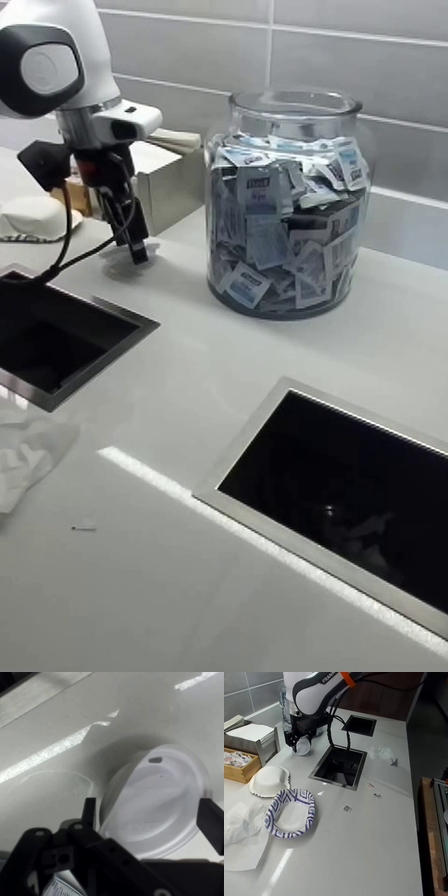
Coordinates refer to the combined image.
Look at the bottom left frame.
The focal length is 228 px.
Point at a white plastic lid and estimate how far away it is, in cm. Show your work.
Position in the image: (155, 805)
Edge pixels: (115, 774), (196, 824)
Size in pixels = √((196 - 115)² + (824 - 774)²) = 95 px
Physical size ≈ 7.1 cm
Distance from the camera = focal length × physical size / size in pixels = 228 × 7.1 / 95 = 17.0 cm
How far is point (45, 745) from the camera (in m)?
0.169
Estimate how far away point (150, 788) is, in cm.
16.2
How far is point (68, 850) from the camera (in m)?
0.114
